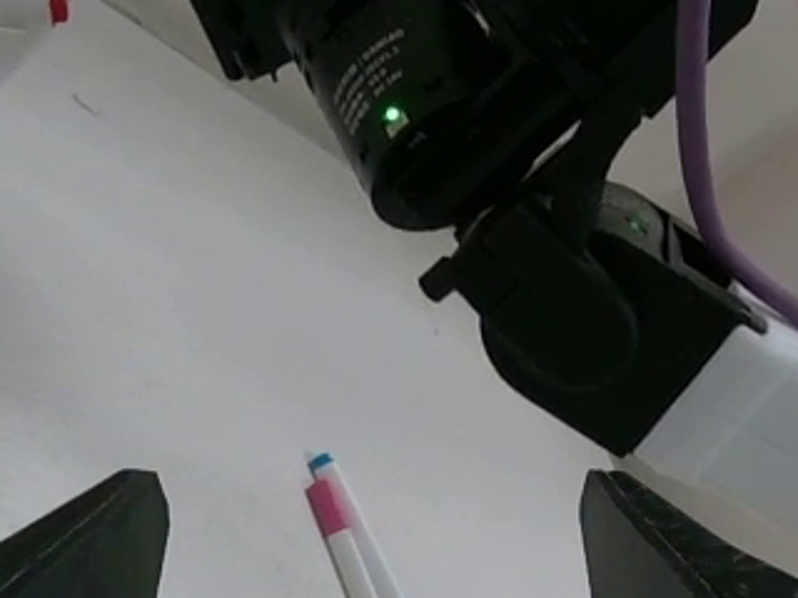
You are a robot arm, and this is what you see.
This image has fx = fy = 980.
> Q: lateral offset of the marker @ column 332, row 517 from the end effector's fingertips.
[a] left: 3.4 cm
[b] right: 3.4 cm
[a]
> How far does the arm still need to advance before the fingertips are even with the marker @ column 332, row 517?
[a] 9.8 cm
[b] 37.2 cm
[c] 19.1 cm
[c]
